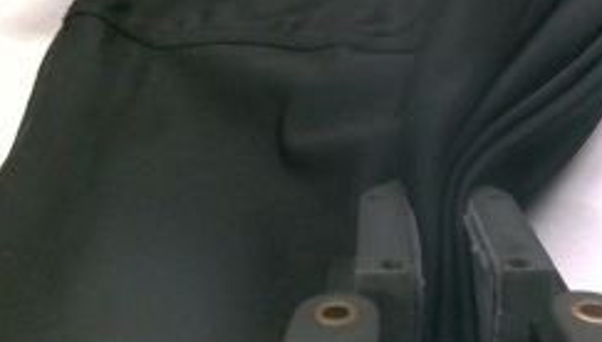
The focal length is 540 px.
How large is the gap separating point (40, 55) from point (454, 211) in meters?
0.201

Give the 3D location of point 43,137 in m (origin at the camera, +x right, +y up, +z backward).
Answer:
(-0.085, 0.011, -0.196)

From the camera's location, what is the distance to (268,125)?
0.573ft

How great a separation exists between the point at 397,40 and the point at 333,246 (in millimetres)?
76

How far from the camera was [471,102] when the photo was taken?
4.60 inches

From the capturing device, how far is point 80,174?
0.186 meters

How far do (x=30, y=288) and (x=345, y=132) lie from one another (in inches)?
3.95

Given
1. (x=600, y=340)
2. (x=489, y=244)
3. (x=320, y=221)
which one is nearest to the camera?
(x=600, y=340)

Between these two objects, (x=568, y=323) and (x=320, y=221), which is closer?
(x=568, y=323)

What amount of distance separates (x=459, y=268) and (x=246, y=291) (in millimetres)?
64

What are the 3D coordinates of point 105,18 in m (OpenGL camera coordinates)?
(-0.073, 0.058, -0.220)

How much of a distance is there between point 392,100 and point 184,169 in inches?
2.69

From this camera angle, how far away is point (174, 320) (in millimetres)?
140

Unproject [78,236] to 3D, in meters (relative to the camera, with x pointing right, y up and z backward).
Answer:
(-0.066, -0.020, -0.174)

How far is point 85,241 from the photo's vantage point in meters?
0.172

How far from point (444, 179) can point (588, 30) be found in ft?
0.196

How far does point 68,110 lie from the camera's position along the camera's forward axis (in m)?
0.200

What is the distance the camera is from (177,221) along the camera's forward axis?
16.5 cm

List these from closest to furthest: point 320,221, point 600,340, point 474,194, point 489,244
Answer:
1. point 600,340
2. point 489,244
3. point 474,194
4. point 320,221

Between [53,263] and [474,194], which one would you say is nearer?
[474,194]

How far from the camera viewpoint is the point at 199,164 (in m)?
0.175

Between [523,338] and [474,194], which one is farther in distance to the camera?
[474,194]

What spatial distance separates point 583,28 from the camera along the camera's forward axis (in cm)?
12.7
